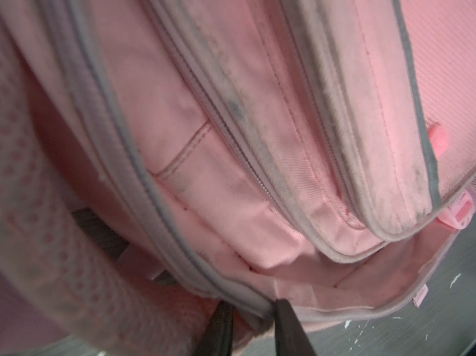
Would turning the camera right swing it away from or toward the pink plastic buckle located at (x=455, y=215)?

toward

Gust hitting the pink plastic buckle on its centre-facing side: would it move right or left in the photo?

right

